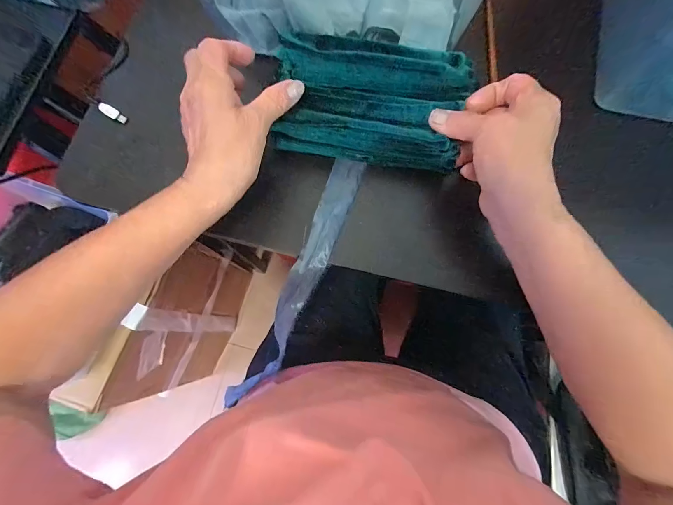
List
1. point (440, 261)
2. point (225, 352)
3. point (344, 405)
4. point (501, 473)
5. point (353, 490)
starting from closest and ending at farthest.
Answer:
point (353, 490), point (501, 473), point (344, 405), point (440, 261), point (225, 352)

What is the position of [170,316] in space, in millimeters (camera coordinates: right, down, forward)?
(-348, 133, 663)

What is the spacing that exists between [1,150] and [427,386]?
1.789 ft

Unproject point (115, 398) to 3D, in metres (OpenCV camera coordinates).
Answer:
(-0.399, 0.264, 0.570)

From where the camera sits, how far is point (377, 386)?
32.1 cm

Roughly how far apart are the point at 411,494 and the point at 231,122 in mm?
288

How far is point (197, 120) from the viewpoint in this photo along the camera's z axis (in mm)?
251

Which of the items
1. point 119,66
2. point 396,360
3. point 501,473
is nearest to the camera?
point 501,473

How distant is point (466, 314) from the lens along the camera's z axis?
50.6 cm

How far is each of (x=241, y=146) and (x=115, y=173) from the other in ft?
0.68

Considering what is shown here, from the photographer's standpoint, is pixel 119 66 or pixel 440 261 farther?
pixel 440 261

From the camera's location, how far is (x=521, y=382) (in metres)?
0.43

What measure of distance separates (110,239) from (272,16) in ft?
0.85

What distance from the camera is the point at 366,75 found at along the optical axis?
29.7 cm

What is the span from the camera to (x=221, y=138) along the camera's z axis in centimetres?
25.0

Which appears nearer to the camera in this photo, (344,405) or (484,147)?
(484,147)

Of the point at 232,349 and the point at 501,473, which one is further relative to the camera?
the point at 232,349

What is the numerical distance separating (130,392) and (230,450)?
0.52 metres

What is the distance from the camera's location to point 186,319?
2.387ft

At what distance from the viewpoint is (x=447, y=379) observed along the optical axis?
0.51 meters

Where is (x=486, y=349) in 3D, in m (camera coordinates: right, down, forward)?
(0.226, 0.146, 0.477)

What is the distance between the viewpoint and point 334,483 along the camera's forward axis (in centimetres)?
19.6
